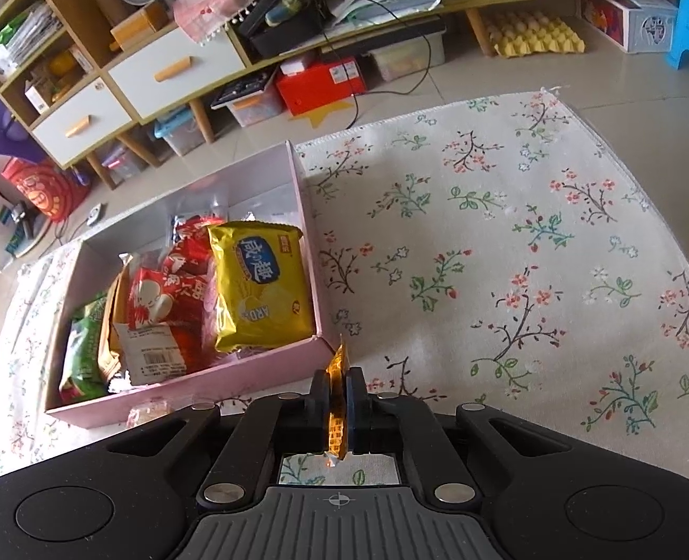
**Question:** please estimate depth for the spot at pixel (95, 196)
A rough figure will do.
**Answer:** Roughly 1198 mm from the viewpoint.

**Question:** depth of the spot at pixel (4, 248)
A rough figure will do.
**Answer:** Around 1246 mm.

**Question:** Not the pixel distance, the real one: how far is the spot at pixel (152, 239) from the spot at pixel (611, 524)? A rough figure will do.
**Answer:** About 401 mm apart.

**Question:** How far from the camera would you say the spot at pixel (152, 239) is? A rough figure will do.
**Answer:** Roughly 359 mm from the viewpoint.

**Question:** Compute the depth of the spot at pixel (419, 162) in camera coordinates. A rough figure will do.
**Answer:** About 310 mm.

